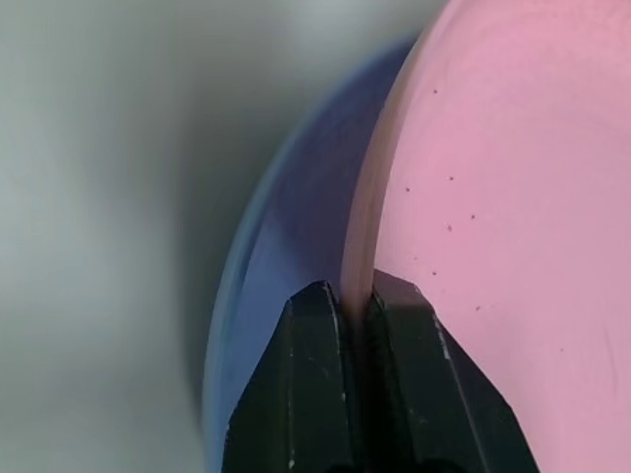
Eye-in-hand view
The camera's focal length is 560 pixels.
The spot at (x=565, y=449) vs the spot at (x=42, y=383): is the first one farther from the camera?
yes
How far off is the spot at (x=88, y=275) from whoever took this picture?
0.125m
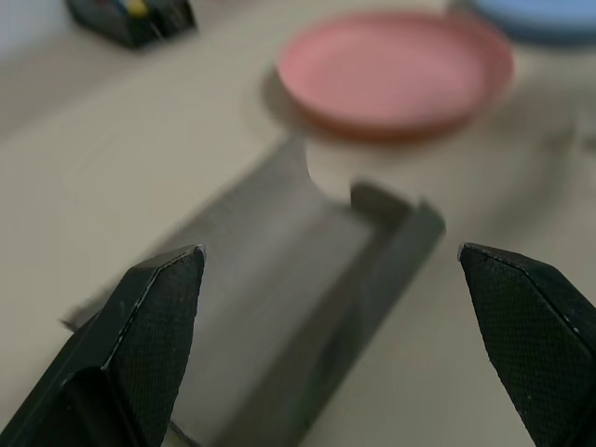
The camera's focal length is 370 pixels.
The spot at (x=577, y=309) vs the spot at (x=280, y=283): is the first one farther from the camera?
no
How far off is the spot at (x=551, y=399) from whoever took this picture?
0.066m
